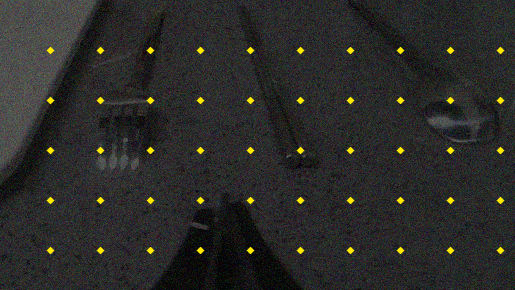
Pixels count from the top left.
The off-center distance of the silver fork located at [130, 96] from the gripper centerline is 0.047m left.
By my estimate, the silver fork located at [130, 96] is 0.248m from the camera.
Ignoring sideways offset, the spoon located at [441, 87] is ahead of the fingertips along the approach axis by 0.148m.
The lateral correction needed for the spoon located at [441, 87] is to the right.
